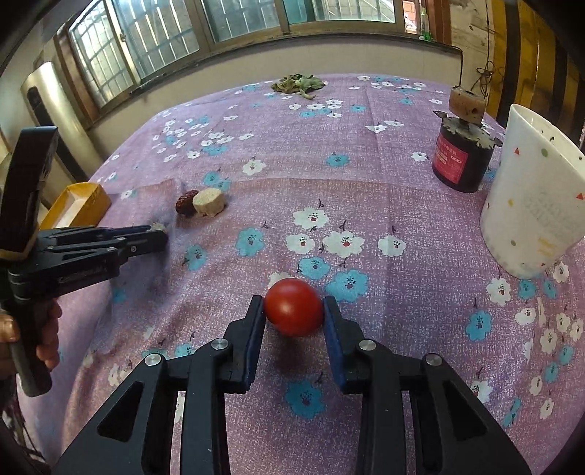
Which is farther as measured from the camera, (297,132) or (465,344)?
(297,132)

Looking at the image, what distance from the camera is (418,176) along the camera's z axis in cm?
17.8

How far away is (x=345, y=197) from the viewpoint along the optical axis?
177 millimetres

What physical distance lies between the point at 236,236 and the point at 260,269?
38mm

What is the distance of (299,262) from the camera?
5.89 inches

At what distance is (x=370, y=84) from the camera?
35.4 cm

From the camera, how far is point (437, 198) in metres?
0.159

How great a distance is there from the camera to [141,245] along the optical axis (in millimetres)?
150

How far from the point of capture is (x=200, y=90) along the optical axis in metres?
1.012

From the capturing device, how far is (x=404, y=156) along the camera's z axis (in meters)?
0.199

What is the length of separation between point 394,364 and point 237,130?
13.27 inches

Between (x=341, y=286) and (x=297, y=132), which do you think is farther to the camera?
(x=297, y=132)

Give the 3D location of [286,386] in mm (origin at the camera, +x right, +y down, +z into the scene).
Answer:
(-2, 78, 105)

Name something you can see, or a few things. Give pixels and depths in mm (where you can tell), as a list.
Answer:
- red label (463,160): 138 mm
- date (185,202): 189 mm
- white dotted cup (530,197)
- red tomato (294,306): 102 mm
- slice (208,201): 180 mm

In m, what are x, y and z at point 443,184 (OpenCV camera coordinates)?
(0.142, -0.055, 0.168)

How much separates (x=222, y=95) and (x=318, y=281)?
1.769 feet

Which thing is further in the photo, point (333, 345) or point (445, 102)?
point (445, 102)

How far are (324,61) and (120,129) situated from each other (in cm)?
155.9
